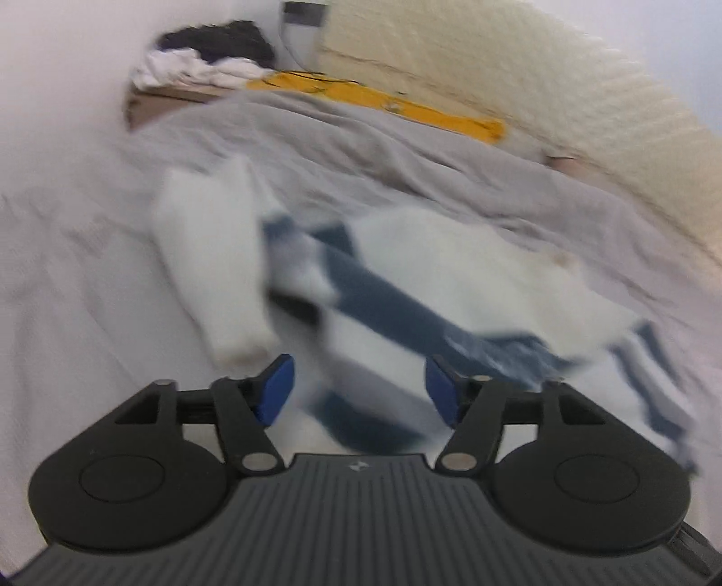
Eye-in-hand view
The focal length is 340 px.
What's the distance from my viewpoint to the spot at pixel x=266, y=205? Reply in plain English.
The estimated depth of the spot at pixel x=266, y=205 from the camera is 29.6cm.
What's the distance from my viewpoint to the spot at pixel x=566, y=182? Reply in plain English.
The estimated depth of the spot at pixel x=566, y=182 from the camera is 56.8cm.
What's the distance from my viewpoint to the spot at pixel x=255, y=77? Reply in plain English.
The estimated depth of the spot at pixel x=255, y=77 from the camera is 71.9cm.
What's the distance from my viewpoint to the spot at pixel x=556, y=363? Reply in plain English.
The estimated depth of the spot at pixel x=556, y=363 from the camera is 28.2cm.
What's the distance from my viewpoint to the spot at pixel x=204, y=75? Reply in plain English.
The estimated depth of the spot at pixel x=204, y=75 from the camera is 69.4cm.
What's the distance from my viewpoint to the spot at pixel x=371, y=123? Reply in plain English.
The estimated depth of the spot at pixel x=371, y=123 from the camera is 54.6cm.
